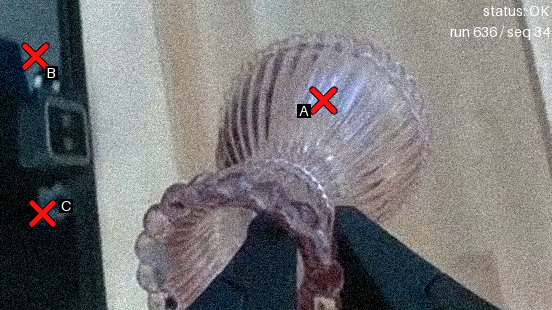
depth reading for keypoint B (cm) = 140.5
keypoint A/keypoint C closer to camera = keypoint A
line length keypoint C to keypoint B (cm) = 76.4
